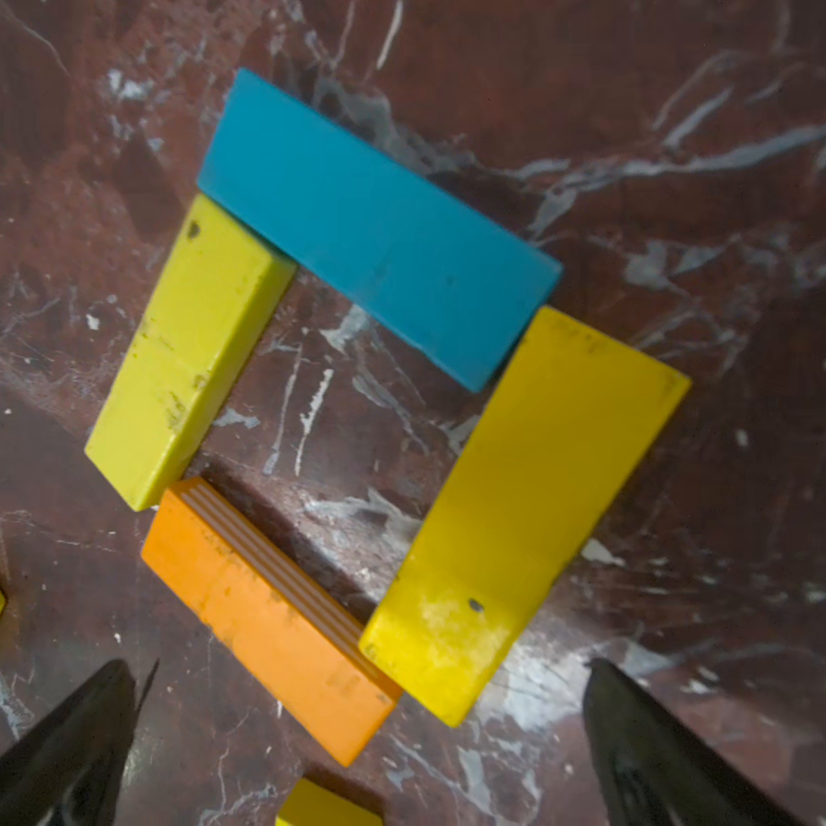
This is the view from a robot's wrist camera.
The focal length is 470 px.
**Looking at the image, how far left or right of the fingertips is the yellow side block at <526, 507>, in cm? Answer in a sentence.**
My estimate is 3.6 cm right.

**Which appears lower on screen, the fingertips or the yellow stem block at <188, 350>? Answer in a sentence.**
The fingertips are lower in the image.

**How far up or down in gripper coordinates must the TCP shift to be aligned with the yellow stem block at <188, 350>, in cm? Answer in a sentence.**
The up/down move of the end effector in its own frame that lines it up with the yellow stem block at <188, 350> is 4.4 cm up.

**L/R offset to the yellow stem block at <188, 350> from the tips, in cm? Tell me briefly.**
4.8 cm left, more or less.

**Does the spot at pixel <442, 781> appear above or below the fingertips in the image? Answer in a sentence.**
In the image, the spot at pixel <442, 781> is below the fingertips.

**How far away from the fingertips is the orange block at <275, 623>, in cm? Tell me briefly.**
4.4 cm away.

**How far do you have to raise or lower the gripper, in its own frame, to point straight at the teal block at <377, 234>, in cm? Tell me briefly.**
Looks like 7.5 cm up.

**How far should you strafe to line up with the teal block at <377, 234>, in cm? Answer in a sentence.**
It's 0.4 cm right.

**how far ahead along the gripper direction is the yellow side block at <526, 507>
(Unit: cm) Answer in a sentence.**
The yellow side block at <526, 507> is 1.9 cm ahead.

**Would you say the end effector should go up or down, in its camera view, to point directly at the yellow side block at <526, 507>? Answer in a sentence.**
Shift up, then it points at the yellow side block at <526, 507>.

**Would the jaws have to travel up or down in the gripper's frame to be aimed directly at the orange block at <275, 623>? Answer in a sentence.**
For pointing at the orange block at <275, 623>, the required vertical shift in the gripper's frame is down.

